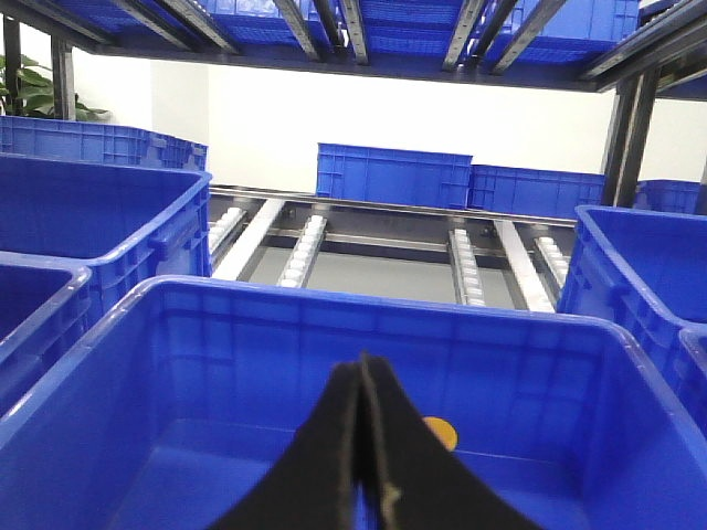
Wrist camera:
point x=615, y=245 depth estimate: 79 cm
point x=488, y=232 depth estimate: 116 cm
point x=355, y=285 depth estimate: 100 cm
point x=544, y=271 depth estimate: 107 cm
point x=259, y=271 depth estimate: 103 cm
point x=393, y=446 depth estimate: 8 cm
